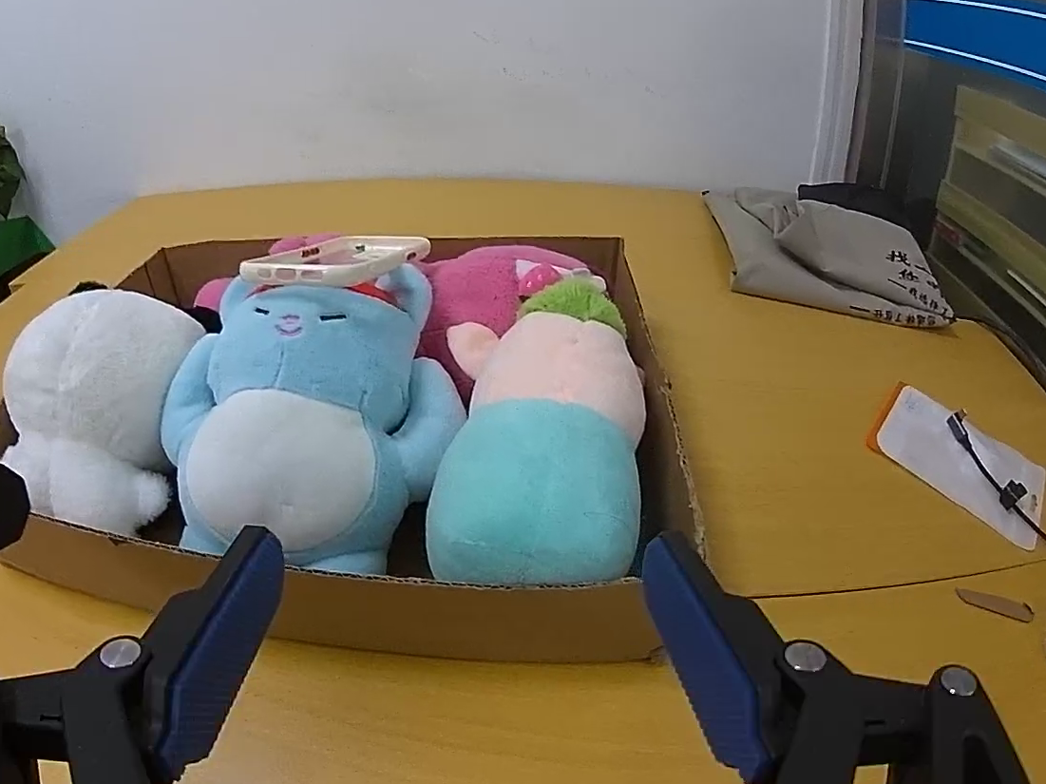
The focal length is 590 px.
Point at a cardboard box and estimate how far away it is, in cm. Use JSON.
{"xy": [402, 612], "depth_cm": 23.4}
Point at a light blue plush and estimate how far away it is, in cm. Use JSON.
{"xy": [534, 496], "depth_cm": 21.8}
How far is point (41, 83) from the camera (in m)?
0.861
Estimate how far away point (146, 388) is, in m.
0.303
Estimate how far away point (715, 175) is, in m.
0.880
